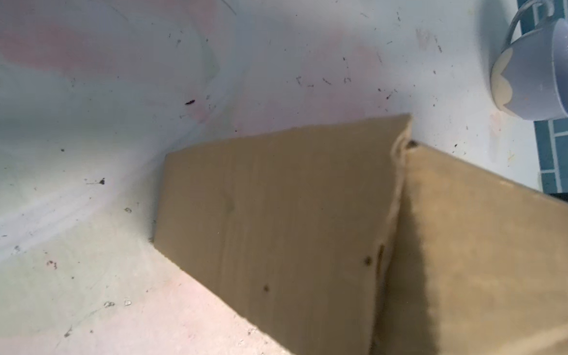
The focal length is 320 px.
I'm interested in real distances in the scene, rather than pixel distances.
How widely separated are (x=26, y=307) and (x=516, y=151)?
2.038ft

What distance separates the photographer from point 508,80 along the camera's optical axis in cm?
44.2

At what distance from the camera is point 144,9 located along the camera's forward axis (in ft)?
0.658

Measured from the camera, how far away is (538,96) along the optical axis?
1.367 ft

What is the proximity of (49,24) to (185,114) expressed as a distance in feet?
0.257

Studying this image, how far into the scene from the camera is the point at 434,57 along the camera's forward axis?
390 millimetres

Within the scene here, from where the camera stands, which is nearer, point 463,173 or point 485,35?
point 463,173

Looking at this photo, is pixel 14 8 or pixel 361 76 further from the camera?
pixel 361 76

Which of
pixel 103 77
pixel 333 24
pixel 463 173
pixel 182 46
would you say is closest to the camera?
pixel 463 173

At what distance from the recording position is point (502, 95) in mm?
459

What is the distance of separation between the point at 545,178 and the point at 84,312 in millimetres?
771

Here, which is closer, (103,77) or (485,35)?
(103,77)

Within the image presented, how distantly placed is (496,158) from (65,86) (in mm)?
518

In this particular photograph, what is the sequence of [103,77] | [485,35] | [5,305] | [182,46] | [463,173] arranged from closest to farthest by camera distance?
[463,173]
[5,305]
[103,77]
[182,46]
[485,35]

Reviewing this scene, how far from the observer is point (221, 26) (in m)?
0.230

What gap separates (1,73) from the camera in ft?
0.523

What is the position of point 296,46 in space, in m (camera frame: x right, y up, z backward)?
(0.010, 0.098, -0.267)

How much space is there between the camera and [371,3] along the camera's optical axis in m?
0.328

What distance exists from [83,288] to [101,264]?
0.045ft

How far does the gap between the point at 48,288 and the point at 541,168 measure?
0.783m

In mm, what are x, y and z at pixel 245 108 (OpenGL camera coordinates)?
(-28, 45, -235)

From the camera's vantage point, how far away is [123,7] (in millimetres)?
194

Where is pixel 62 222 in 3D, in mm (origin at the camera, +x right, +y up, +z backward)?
(-115, -22, -168)
